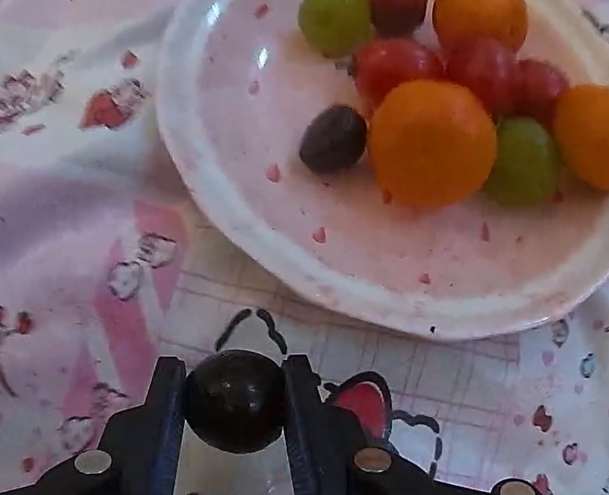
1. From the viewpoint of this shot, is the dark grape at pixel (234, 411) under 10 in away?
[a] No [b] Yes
b
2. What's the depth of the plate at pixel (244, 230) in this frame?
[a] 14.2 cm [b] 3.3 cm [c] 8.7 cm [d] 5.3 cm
a
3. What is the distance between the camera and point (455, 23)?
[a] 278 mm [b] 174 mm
b
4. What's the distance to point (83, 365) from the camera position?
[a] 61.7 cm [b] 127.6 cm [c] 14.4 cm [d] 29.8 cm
c
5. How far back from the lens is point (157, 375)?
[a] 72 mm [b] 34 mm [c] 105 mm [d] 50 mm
c
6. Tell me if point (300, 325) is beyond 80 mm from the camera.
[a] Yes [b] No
a
